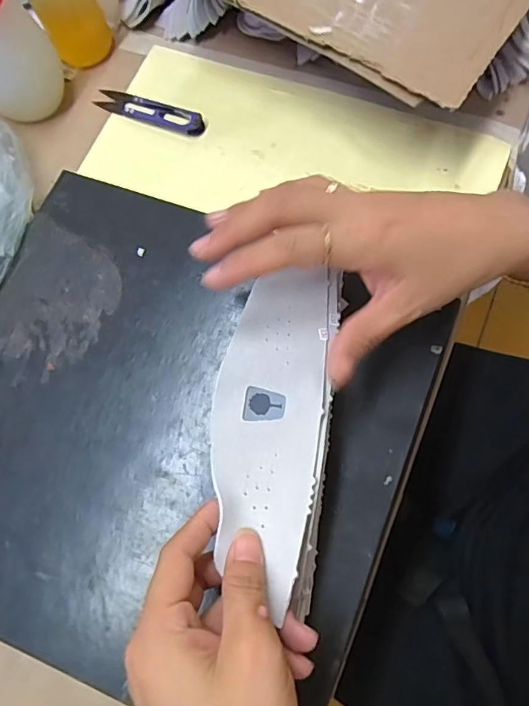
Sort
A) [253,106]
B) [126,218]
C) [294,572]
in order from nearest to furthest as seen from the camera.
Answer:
[294,572]
[126,218]
[253,106]

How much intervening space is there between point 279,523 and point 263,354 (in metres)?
0.09

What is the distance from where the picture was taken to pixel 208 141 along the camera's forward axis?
0.40 metres

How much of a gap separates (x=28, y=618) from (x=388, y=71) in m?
0.41

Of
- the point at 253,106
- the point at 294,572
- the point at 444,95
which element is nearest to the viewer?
the point at 294,572

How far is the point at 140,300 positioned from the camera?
0.34 meters

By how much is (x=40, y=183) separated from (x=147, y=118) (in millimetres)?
102

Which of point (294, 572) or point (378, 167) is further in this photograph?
point (378, 167)

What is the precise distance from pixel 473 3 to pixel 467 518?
415 millimetres

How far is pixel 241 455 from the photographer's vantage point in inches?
9.98

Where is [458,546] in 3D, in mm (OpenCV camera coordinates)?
(182, 181, 447)

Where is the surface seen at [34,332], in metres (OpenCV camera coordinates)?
(-0.158, -0.014, 0.334)

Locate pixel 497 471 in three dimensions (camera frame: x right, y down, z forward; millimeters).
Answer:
(215, 110, 442)

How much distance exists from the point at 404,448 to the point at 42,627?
0.24 metres

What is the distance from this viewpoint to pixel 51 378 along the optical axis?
0.32 m

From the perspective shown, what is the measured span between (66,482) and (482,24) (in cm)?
40.7

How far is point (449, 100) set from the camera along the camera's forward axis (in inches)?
12.40

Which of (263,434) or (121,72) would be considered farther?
(121,72)

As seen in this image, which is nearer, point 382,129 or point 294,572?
point 294,572

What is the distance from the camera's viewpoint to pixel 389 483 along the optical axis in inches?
11.29

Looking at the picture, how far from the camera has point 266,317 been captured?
0.28 metres

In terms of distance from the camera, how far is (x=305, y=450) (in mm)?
251

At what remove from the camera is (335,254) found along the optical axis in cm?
23.3
